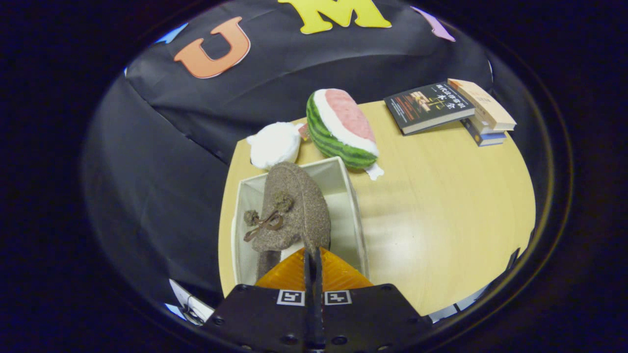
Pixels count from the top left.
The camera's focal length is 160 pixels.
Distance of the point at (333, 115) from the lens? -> 33.4 cm
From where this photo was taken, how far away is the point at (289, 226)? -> 15.4 cm
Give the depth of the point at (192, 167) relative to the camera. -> 66.0 cm
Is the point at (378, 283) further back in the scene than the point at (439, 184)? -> no
